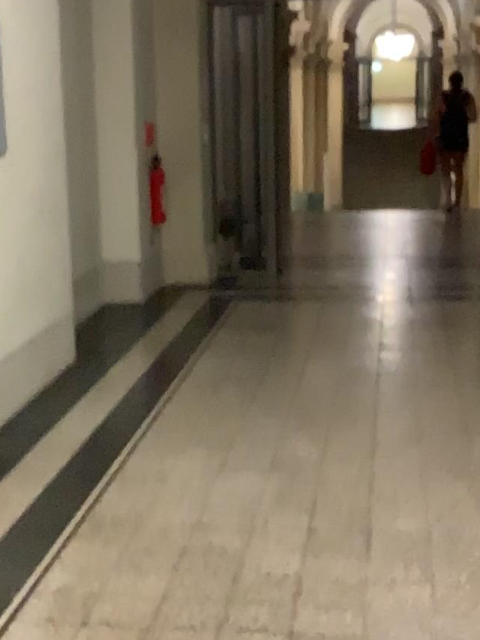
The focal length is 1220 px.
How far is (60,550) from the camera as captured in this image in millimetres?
3999

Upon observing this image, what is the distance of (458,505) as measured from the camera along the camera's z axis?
14.3 ft

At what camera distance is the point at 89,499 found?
448 cm

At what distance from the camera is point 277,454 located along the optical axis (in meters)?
4.99
